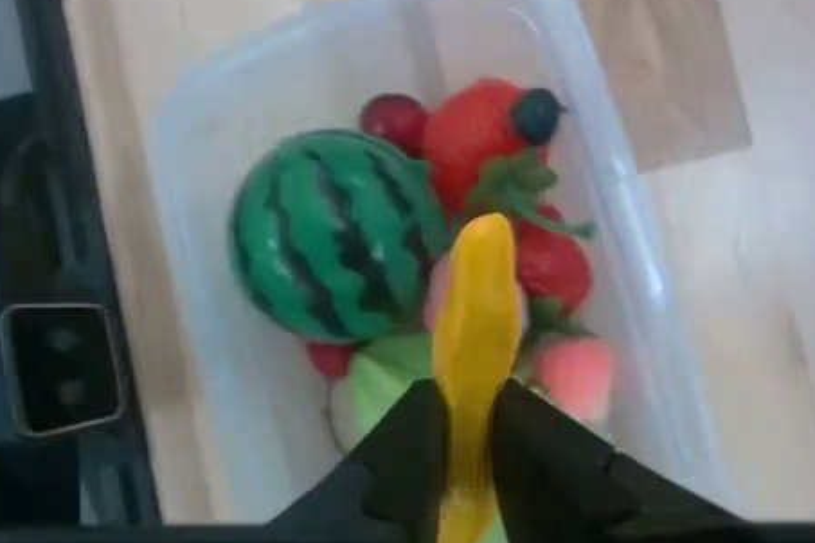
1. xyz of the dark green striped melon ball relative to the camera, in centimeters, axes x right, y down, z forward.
-1.7, -1.9, 14.2
